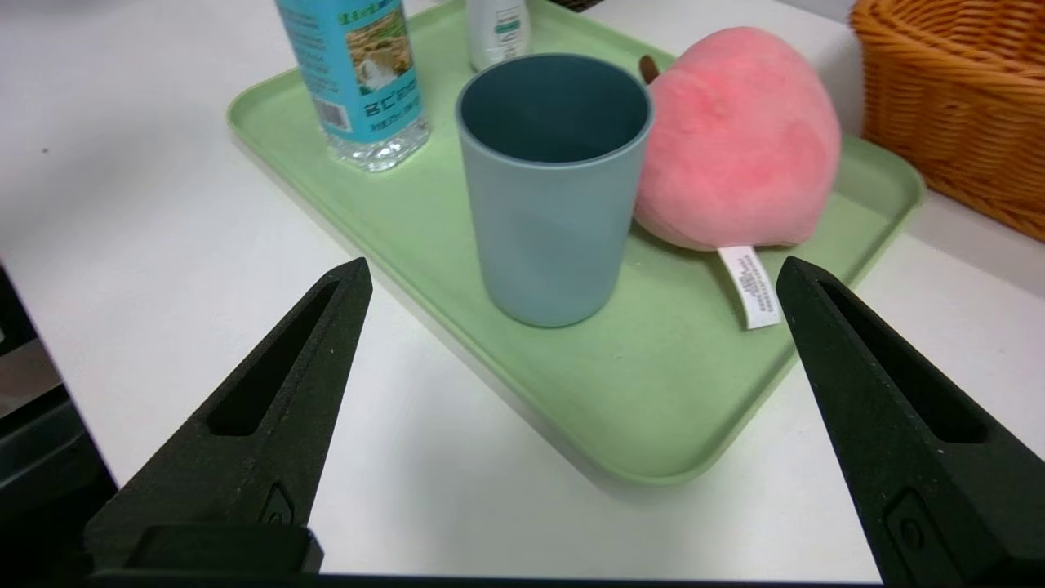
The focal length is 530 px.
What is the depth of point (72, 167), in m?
0.35
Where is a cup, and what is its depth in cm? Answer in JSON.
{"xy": [551, 188], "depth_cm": 17.6}
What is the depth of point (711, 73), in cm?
24.3
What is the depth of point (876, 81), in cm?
29.5
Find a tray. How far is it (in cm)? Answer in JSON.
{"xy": [694, 392], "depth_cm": 23.7}
